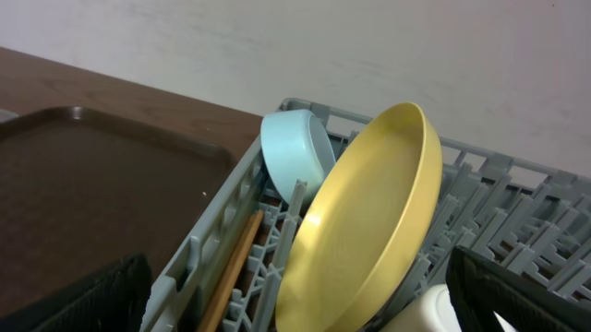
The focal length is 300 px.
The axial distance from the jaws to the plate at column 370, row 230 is 12 centimeters.
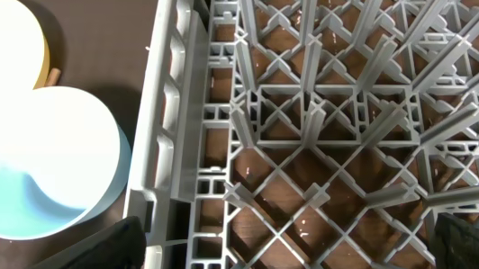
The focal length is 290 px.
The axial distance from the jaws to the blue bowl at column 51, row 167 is 15 centimeters.
